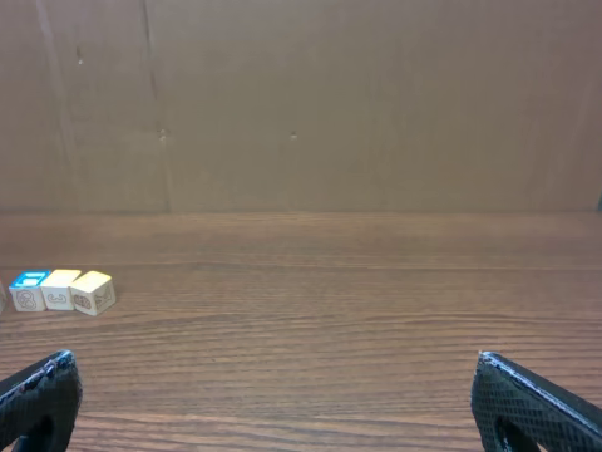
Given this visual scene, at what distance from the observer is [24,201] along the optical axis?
61.1 cm

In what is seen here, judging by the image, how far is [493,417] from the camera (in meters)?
0.089

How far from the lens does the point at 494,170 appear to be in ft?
2.014

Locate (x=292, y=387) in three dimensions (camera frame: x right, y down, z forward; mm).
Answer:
(-7, 127, 321)

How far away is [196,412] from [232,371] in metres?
0.047

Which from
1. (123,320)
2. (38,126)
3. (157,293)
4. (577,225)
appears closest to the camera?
(123,320)

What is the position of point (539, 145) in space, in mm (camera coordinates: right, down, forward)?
(339, -115, 599)

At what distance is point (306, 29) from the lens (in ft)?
1.700

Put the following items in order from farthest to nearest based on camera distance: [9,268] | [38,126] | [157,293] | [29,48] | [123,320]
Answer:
[38,126] → [29,48] → [9,268] → [157,293] → [123,320]

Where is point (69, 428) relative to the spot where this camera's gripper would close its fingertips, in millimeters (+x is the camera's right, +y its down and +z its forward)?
(-46, 11, -7)

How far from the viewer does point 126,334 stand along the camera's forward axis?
372 mm

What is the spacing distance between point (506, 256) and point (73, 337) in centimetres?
49.3

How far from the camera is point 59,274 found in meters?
0.406

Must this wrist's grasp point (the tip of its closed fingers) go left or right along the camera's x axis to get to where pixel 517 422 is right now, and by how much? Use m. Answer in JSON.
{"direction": "right", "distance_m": 0.048}

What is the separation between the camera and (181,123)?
0.565 metres

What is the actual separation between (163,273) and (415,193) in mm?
384

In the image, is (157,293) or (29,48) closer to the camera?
(157,293)

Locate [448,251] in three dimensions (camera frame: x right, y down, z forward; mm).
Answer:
(185, 32, 527)

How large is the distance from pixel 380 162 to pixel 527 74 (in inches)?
8.55

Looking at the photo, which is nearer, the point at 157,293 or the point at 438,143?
the point at 157,293

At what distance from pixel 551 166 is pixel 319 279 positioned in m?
0.403

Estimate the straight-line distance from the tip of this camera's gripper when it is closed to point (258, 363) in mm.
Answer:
264

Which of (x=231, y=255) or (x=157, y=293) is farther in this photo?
(x=231, y=255)

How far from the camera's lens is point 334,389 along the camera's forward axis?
0.322m

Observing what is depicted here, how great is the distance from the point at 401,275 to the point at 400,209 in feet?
0.617

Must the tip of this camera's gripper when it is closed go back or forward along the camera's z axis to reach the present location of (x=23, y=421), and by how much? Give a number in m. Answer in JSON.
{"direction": "back", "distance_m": 0.023}

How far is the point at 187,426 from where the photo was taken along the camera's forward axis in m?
0.286
